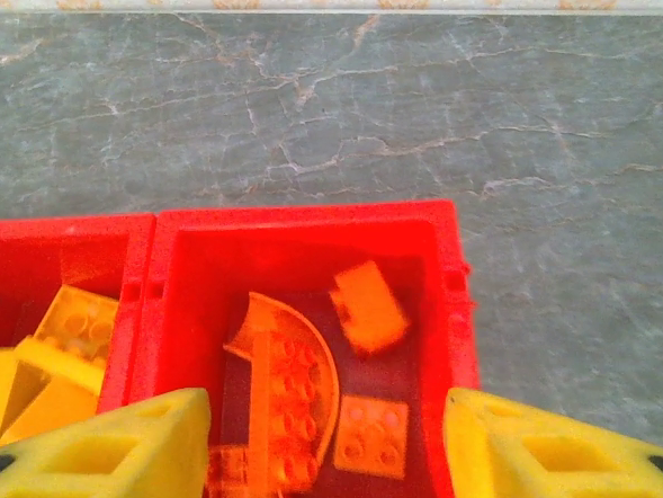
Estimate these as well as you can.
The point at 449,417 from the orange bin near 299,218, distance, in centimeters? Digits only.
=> 10.3
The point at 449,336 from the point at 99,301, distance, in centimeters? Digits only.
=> 17.4
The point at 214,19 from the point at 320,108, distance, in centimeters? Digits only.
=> 12.9
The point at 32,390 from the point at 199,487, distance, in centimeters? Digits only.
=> 16.3
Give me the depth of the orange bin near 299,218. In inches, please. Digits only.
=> 6.9
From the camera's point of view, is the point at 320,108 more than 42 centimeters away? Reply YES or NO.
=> NO
